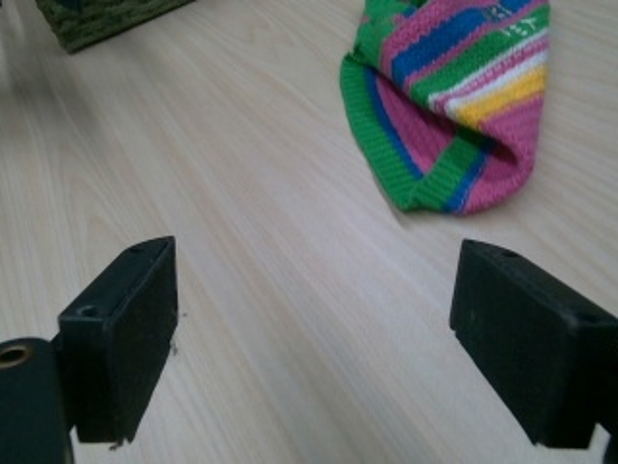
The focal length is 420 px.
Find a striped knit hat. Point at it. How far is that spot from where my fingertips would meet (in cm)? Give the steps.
Where the fingertips would meet: pixel (306, 256), depth ~ 11.2 cm
Striped knit hat: pixel (443, 70), depth ~ 23.1 cm
Ahead = object depth - fingertip depth = 23.1 - 11.2 = 11.9 cm
Right of the fingertips ~ 8.5 cm
Down from the fingertips ~ -9.6 cm
Straight-line distance = sqrt(ahead**2 + right**2 + down**2) = sqrt(11.9**2 + 8.5**2 + (-9.6)**2) = 17.5 cm
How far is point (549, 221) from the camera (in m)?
0.200
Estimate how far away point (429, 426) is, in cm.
15.8
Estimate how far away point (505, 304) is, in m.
0.080
